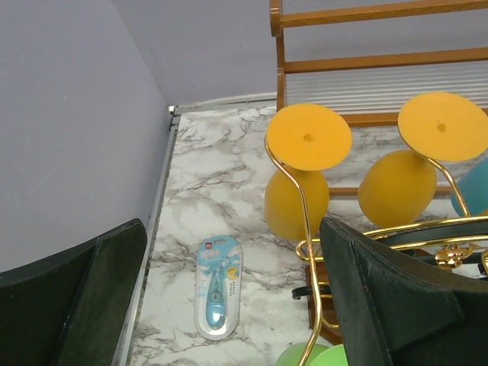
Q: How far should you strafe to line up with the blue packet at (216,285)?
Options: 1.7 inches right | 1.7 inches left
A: 1.7 inches left
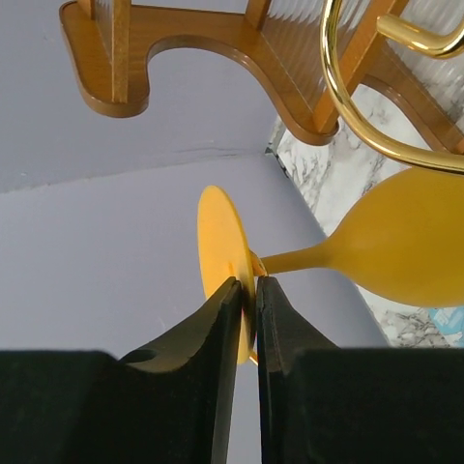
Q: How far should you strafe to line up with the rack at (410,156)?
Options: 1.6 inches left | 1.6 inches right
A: 1.6 inches right
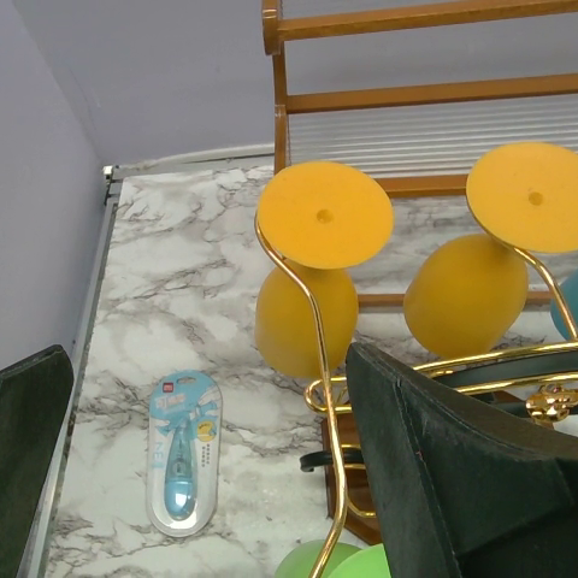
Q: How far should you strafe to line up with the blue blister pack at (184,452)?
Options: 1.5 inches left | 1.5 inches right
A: 1.5 inches left
